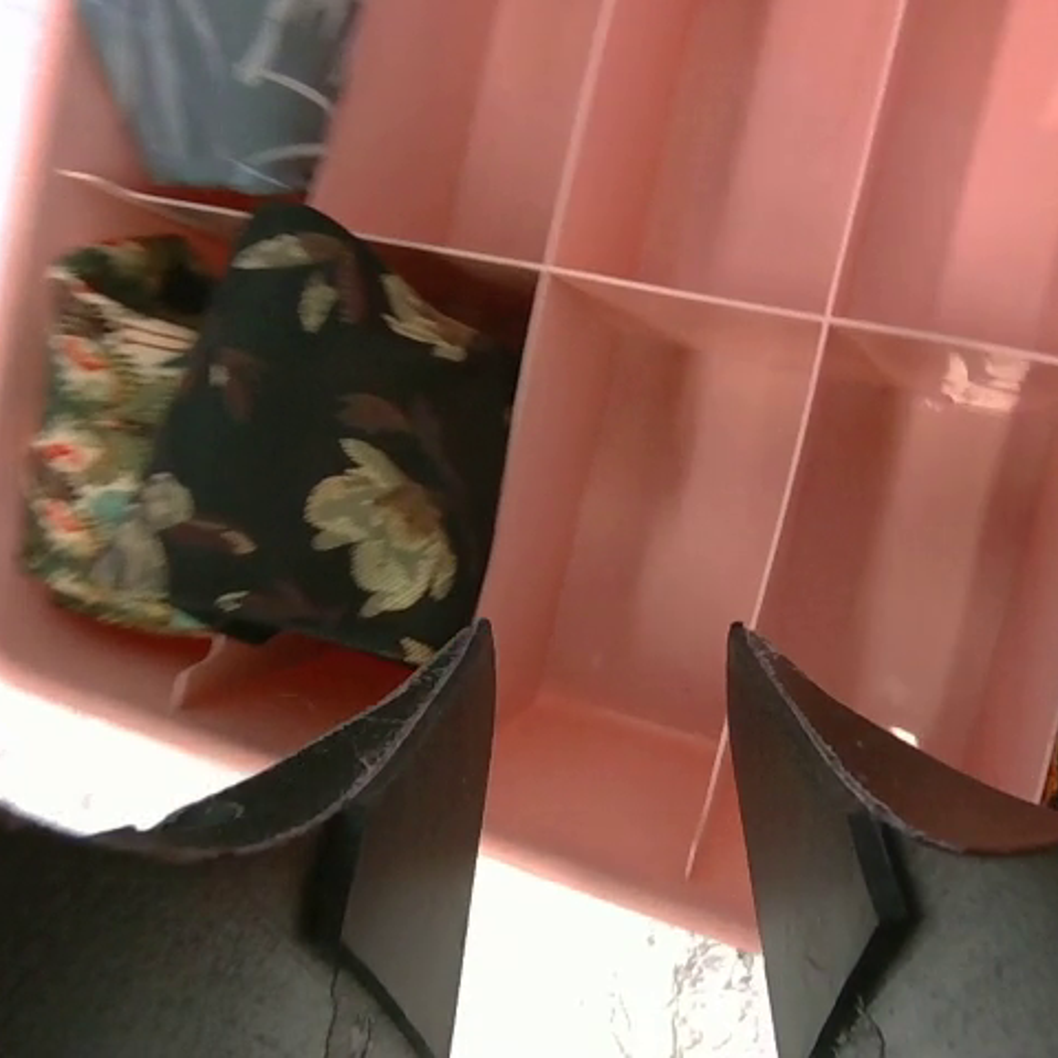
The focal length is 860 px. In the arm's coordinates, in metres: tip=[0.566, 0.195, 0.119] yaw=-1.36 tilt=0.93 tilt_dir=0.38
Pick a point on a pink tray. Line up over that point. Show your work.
Pink tray: at (900, 287)
Spot straight below the gripper: (689, 620)
Gap right in the image ≈ 0.059 m
Gap up in the image ≈ 0.090 m
Image right, in the arm's axes = (cos(yaw), sin(yaw)) = (cos(-1.36), sin(-1.36)) = (0.209, -0.978)
Image up, in the arm's axes = (-sin(yaw), cos(yaw)) = (0.978, 0.209)
Move = gap right · image right + gap up · image up = 0.059 · (0.209, -0.978) + 0.090 · (0.978, 0.209) = (0.100, -0.039) m
New position = tip + move = (0.566, 0.195) + (0.100, -0.039) = (0.666, 0.156) m
Length of the move = √(0.100² + (-0.039)²) = 0.107 m
Lined up to begin with (within 0.02 m)? 0.107 ≥ 0.02, so no
